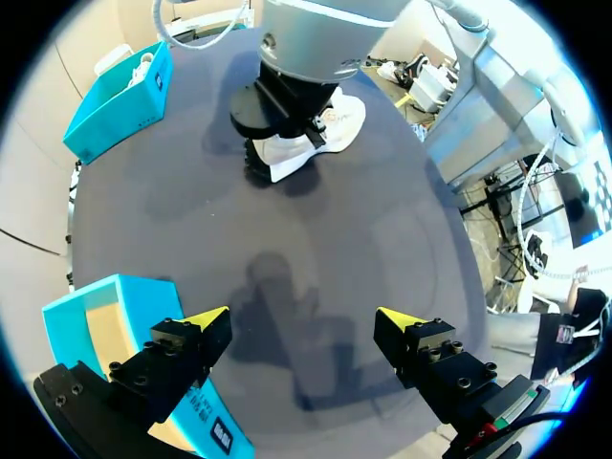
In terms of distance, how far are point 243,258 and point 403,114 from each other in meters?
2.089

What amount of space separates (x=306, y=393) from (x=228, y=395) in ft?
0.440

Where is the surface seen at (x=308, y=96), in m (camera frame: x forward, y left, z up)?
(0.164, -0.004, 0.134)

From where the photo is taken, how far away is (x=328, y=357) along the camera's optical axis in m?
0.287

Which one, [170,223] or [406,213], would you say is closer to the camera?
[170,223]

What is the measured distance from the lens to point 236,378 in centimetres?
25.6

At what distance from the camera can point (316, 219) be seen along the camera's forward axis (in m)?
0.344

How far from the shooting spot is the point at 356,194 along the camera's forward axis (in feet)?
1.209

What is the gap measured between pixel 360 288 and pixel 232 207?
10.10 inches

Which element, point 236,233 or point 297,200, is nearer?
point 236,233

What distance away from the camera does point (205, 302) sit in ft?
0.927

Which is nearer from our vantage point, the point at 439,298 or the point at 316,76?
the point at 316,76

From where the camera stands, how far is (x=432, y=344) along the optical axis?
0.064m

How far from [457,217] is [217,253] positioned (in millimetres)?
538

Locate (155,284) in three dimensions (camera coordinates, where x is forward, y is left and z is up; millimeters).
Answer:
(227, 214, -72)

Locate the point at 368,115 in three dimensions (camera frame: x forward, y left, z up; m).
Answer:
(0.441, -0.167, 0.309)

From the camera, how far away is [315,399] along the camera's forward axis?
26.2 centimetres

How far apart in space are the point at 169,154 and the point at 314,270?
1.248 ft

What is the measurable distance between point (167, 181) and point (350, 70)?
1.206ft

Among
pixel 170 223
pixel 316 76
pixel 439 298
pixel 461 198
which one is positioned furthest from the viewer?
pixel 461 198

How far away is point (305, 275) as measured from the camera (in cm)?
31.7

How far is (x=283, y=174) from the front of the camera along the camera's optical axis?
343 millimetres

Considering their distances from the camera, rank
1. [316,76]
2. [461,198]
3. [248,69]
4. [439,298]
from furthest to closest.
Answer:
[461,198] → [248,69] → [439,298] → [316,76]
